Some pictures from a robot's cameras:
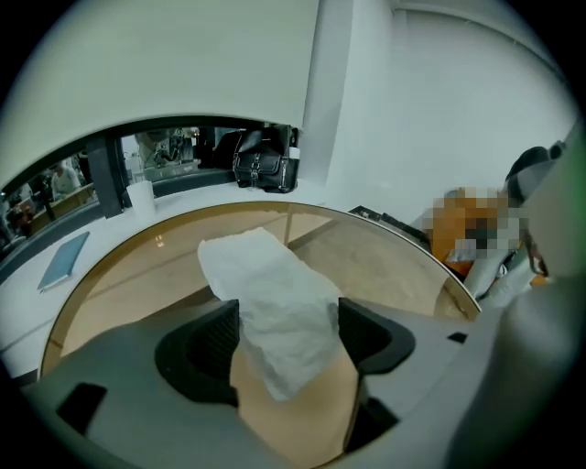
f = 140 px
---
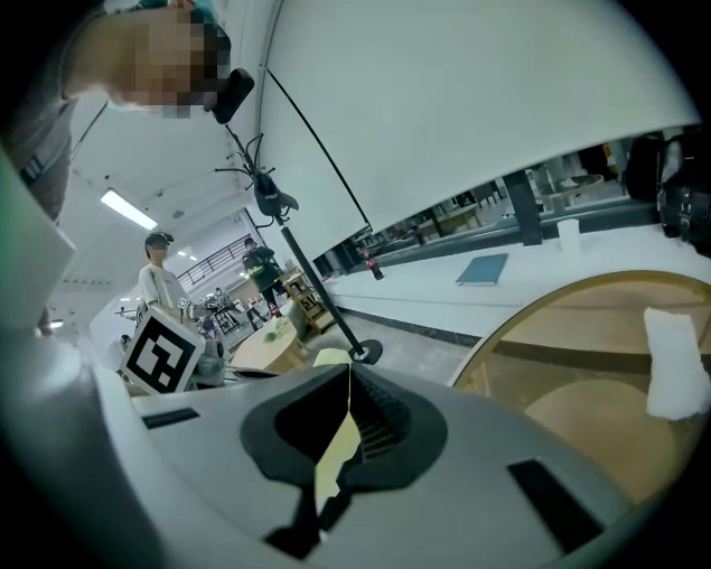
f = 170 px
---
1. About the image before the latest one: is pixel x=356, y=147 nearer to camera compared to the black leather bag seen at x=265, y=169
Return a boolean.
False
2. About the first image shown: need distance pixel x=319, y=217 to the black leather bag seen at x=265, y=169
32.5 cm.
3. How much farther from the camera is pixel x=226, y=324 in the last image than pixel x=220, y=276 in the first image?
380.9 cm.
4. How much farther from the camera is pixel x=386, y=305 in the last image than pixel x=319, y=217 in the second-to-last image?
79.8 cm.
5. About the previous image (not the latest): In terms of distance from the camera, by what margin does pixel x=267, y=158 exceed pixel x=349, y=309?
42.0 cm.
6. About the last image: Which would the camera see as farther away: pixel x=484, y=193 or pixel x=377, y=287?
Pixel x=484, y=193.
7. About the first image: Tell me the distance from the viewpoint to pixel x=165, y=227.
19.5 cm.
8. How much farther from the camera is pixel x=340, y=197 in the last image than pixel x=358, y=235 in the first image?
86.3 cm.
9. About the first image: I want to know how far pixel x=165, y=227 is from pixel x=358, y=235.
38.1 cm.
